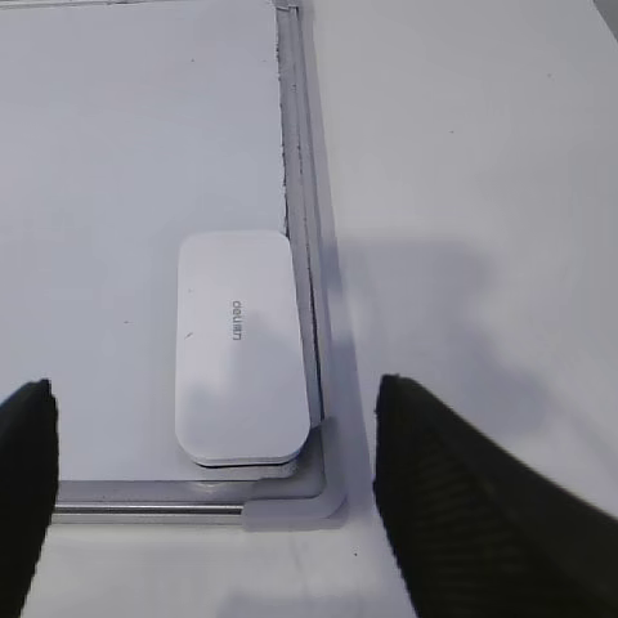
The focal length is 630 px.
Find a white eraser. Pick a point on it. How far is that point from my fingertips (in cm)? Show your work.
Where the fingertips would meet: pixel (213, 418), depth ~ 12.1 cm
White eraser: pixel (241, 345), depth ~ 31.4 cm
Ahead = object depth - fingertip depth = 31.4 - 12.1 = 19.3 cm
Right of the fingertips ~ 1.2 cm
Down from the fingertips ~ 0.4 cm
Straight-line distance = sqrt(ahead**2 + right**2 + down**2) = sqrt(19.3**2 + 1.2**2 + 0.4**2) = 19.3 cm
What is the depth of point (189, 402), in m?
0.30
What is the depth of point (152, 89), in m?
0.47
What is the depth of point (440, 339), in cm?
34.3
